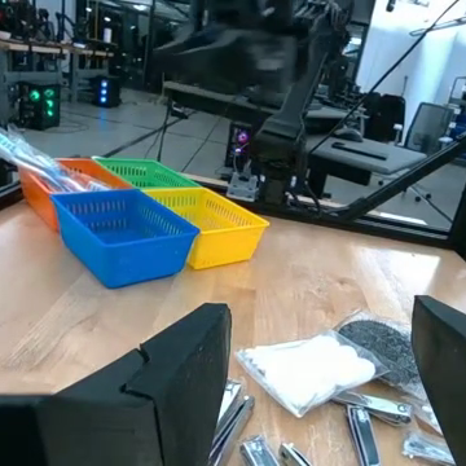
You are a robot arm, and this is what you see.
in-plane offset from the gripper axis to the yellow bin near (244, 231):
left: 5.7 centimetres / down: 11.5 centimetres
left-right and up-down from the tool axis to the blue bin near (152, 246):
left: 14.5 centimetres / down: 10.3 centimetres
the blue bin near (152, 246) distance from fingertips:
35.8 centimetres
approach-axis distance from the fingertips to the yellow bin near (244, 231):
39.7 centimetres
